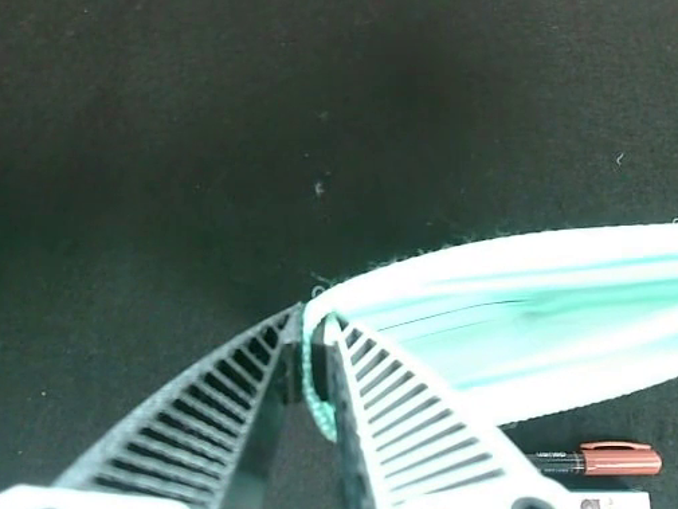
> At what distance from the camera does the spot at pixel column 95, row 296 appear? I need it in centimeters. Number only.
30.8
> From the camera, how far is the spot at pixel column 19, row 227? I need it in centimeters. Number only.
31.1
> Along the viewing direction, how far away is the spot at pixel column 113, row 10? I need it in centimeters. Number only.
33.3
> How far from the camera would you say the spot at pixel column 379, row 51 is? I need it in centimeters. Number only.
34.0
